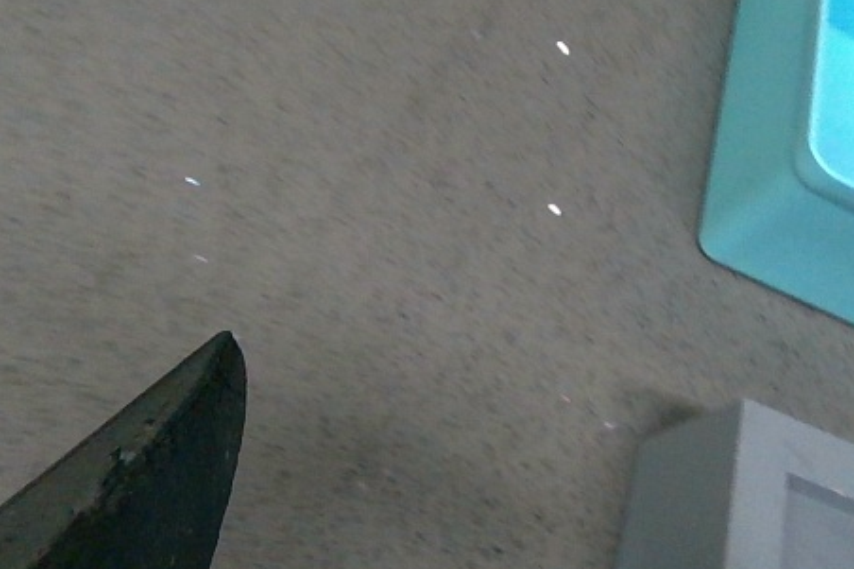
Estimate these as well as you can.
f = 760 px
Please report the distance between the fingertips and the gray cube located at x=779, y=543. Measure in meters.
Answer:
0.187 m
